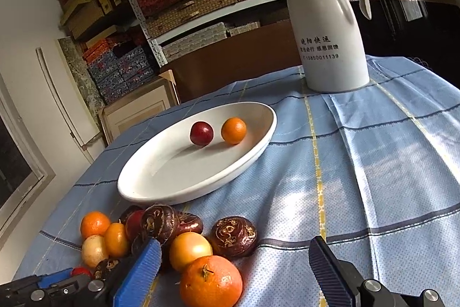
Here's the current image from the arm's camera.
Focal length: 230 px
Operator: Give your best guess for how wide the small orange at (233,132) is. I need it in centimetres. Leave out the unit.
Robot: 3.7
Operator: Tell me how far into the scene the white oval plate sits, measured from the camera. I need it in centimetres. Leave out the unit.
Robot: 34.8
